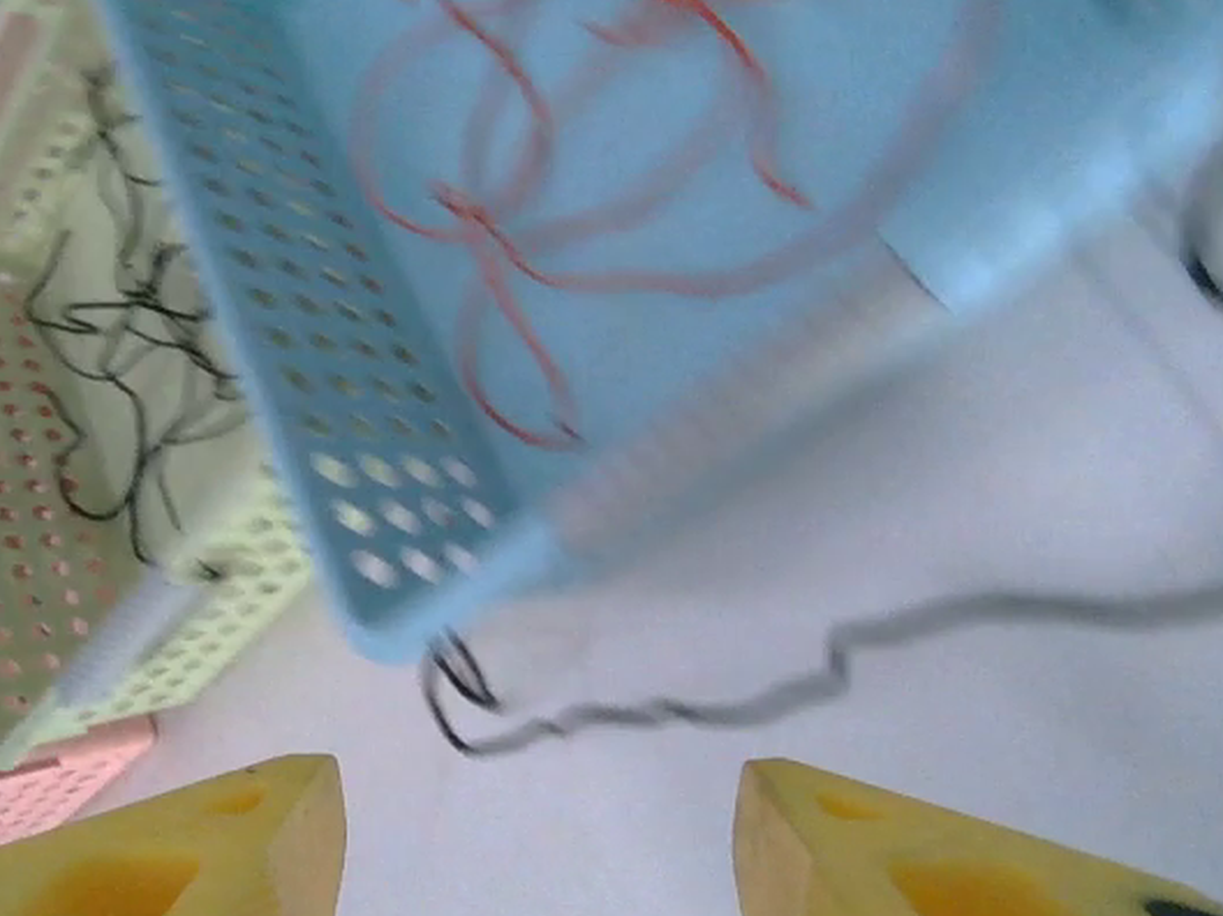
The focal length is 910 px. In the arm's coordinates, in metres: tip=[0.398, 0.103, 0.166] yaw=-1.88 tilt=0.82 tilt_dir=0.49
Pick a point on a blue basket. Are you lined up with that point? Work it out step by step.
Blue basket: pixel (246, 24)
Spot straight below the gripper: (928, 652)
Offset right in the image ≈ -0.230 m
Offset up in the image ≈ 0.221 m
Image right, in the arm's axes = (cos(yaw), sin(yaw)) = (cos(-1.88), sin(-1.88)) = (-0.304, -0.953)
Image up, in the arm's axes = (-sin(yaw), cos(yaw)) = (0.953, -0.304)
Move = offset right × image right + offset up × image up = -0.230 × (-0.304, -0.953) + 0.221 × (0.953, -0.304) = (0.281, 0.152) m
Target = tip + move = (0.398, 0.103) + (0.281, 0.152) = (0.679, 0.255) m
Length of the move = √(0.281² + 0.152²) = 0.319 m
Lined up (within 0.02 m)? 0.319 ≥ 0.02, so no
